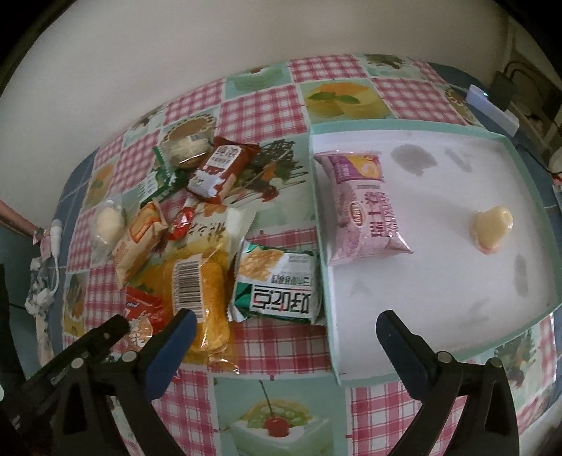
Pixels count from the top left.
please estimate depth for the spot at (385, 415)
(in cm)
I'd estimate 12.0 cm.
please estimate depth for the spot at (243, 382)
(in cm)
I'd estimate 15.7 cm.
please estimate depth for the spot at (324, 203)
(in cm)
I'd estimate 16.4 cm.
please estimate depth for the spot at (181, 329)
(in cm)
I'd estimate 8.7 cm.
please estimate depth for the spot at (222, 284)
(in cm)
I'd estimate 16.5 cm.
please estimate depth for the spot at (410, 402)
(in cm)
I'd estimate 11.9 cm.
